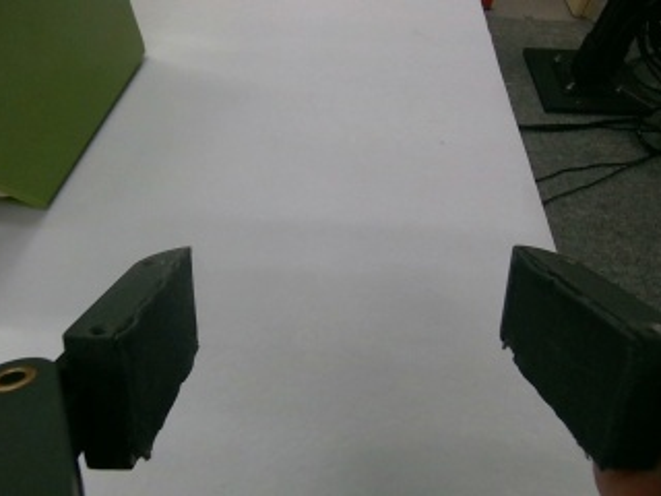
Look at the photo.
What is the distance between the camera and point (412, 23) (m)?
0.284 m
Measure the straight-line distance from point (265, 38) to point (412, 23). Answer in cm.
9.3 cm
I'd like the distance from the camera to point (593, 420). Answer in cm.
7.2 cm
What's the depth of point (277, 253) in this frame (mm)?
183 mm
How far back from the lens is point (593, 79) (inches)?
54.7 in
